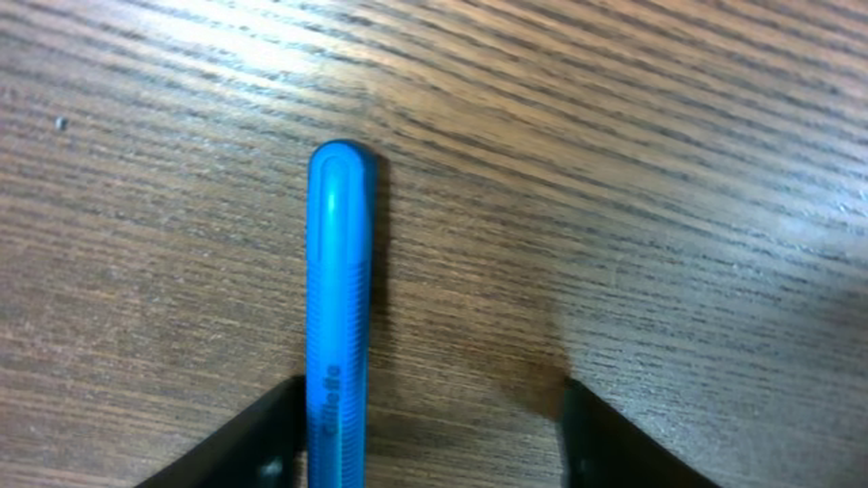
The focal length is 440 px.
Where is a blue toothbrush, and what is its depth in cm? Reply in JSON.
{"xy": [342, 171], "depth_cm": 7.2}
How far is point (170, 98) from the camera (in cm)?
7.6
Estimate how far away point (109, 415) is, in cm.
9.8
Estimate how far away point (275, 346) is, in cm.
9.2
